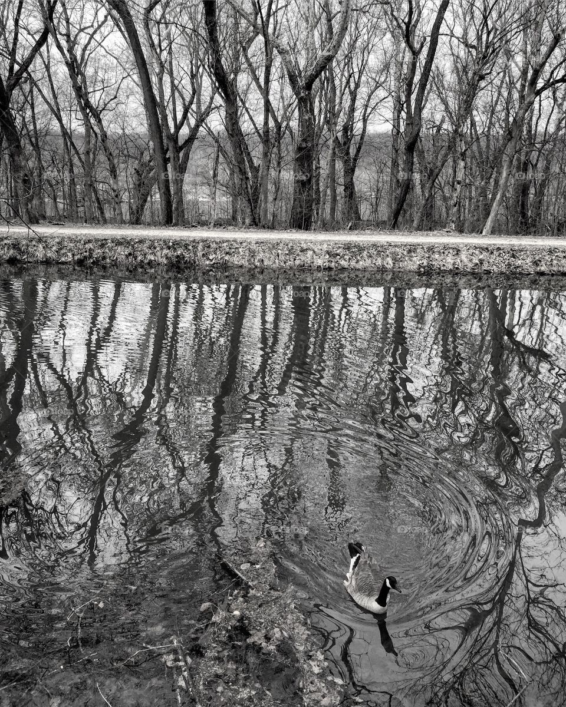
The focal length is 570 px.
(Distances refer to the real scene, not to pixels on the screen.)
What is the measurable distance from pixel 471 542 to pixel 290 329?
5703 mm

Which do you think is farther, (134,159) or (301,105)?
(134,159)

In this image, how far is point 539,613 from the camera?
3.55 m

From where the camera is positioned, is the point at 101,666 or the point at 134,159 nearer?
the point at 101,666

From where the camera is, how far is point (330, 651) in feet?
10.4

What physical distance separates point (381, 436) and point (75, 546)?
3.03m

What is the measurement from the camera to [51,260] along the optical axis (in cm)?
1450

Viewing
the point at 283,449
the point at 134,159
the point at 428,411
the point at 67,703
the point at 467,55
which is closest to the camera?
the point at 67,703

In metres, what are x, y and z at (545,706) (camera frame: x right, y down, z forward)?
(1.34, 1.81, 2.92)

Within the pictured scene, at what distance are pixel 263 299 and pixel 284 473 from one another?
6914mm

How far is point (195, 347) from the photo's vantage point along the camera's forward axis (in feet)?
27.3

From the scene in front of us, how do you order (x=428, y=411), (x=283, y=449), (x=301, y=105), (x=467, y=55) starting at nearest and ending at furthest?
(x=283, y=449) < (x=428, y=411) < (x=301, y=105) < (x=467, y=55)

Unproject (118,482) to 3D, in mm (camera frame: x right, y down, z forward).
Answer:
(-1354, 1063, 4695)

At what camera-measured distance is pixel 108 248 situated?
1481 centimetres

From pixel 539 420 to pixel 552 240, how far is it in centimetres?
1520

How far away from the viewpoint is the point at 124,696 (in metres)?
2.84

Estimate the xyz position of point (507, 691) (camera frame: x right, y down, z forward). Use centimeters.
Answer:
(118, 178, 299)

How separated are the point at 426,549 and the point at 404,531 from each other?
0.23 meters

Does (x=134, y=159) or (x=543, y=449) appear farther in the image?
(x=134, y=159)

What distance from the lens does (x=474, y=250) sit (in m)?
15.8

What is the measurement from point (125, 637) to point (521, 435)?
4318 mm

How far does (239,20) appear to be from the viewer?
19219mm

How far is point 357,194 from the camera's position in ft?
113
